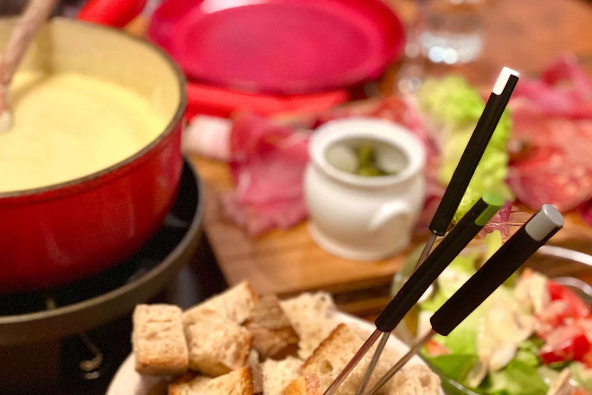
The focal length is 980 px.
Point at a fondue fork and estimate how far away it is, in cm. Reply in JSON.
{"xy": [457, 184], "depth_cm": 45.5}
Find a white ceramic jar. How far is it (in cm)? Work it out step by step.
Position in the image: (364, 198)
Edge pixels: (355, 259), (374, 119)
Size in pixels = sqrt((374 - 355)^2 + (259 - 119)^2) = 141 px
Actual size ≈ 10.5 cm
Depth = focal length * actual size / size in pixels = 980 * 10.5 / 141 = 73.0 cm
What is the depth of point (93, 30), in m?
0.670
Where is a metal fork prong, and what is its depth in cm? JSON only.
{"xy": [385, 338], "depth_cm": 49.5}
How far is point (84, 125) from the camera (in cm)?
64.3
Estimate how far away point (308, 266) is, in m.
0.736
